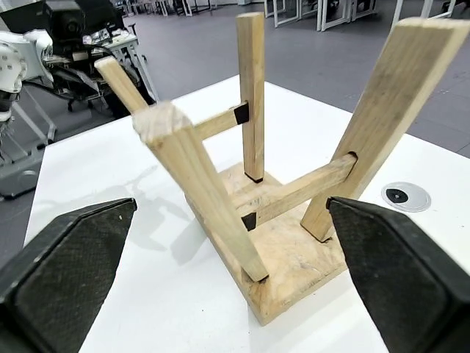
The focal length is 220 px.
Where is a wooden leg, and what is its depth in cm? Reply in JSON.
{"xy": [366, 134], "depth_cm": 15.8}
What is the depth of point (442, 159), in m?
0.36
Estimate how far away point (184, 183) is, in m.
0.10
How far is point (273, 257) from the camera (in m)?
0.25
